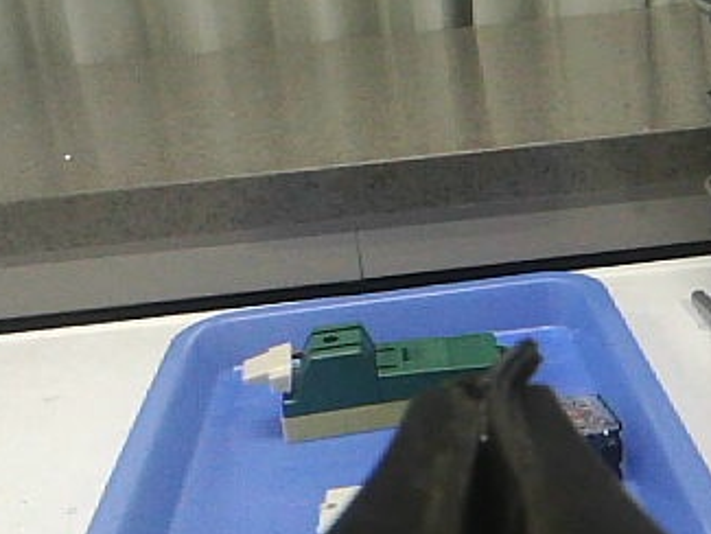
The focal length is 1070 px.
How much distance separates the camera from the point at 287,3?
50.97 inches

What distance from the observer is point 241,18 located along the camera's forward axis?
1303 mm

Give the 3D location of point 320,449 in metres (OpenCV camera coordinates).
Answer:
(-0.017, 0.094, 0.563)

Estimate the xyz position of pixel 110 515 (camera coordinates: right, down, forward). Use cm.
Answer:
(-10.4, 10.7, 48.9)

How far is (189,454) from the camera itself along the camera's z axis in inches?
22.51

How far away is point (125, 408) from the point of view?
65.1cm

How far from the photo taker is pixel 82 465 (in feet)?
1.953

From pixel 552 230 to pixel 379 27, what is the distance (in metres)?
0.631

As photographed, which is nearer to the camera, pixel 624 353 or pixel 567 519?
pixel 567 519

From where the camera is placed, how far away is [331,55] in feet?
3.897

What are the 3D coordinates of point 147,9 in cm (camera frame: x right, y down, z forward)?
(-24.9, -31.1, 132.1)

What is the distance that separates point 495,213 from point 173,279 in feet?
0.760

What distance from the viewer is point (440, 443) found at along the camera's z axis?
0.348ft

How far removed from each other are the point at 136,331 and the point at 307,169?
0.523ft

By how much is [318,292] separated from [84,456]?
22.9cm

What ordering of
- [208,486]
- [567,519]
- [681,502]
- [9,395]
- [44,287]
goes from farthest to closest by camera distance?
[44,287] → [9,395] → [208,486] → [681,502] → [567,519]

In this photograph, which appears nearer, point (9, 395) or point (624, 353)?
point (624, 353)

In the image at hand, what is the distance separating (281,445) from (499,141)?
28.5 cm

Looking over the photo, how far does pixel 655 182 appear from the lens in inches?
28.85

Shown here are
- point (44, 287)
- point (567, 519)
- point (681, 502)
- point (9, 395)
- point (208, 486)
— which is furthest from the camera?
point (44, 287)

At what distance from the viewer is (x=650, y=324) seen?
25.69 inches

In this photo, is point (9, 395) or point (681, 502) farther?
point (9, 395)

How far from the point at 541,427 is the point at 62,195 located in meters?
0.685
